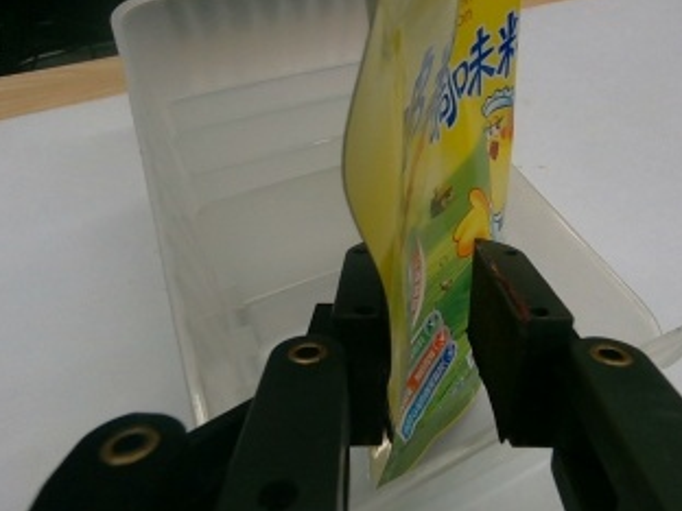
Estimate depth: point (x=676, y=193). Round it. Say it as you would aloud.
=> Twenty-six centimetres
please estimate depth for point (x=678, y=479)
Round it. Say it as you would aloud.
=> Five centimetres
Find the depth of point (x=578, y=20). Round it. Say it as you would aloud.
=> Forty centimetres
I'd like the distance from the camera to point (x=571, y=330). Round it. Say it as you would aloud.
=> Seven centimetres
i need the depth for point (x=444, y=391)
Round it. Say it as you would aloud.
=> Sixteen centimetres
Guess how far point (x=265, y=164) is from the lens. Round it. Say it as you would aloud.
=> Twenty-two centimetres
